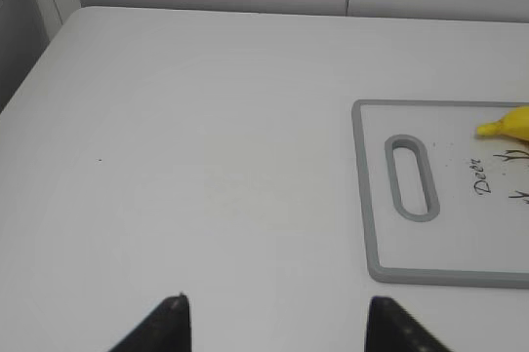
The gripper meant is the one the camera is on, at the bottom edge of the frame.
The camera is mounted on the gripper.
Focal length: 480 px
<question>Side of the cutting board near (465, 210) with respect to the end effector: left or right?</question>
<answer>right</answer>
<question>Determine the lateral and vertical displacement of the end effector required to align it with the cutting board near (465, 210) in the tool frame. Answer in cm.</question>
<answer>17.0 centimeters right / 8.0 centimeters down</answer>
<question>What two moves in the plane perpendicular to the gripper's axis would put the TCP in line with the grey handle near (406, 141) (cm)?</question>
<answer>13.4 centimeters right / 3.6 centimeters down</answer>
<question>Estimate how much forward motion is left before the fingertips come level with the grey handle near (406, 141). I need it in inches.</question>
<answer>14.8 inches</answer>
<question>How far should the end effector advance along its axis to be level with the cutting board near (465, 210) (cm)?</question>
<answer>29.9 centimeters</answer>
